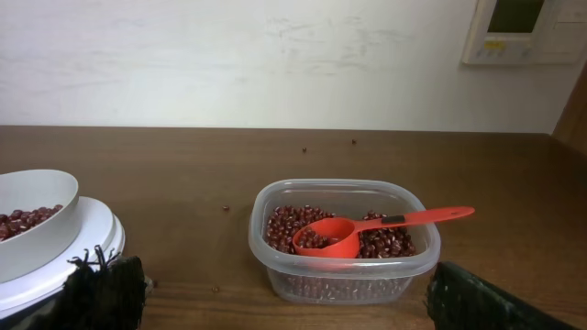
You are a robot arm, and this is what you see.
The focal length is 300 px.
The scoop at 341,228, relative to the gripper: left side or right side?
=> right
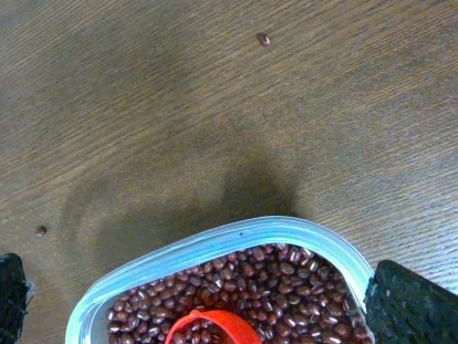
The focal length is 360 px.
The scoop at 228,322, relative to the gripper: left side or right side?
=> right
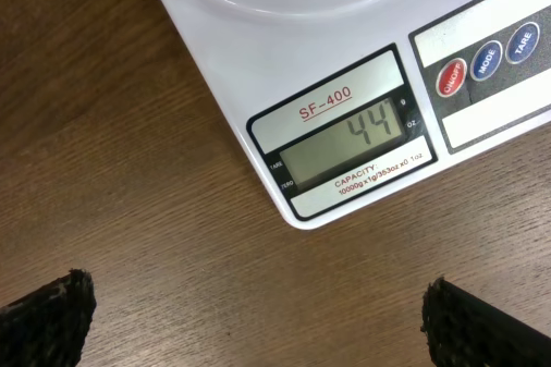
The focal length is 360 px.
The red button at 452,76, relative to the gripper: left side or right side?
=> right
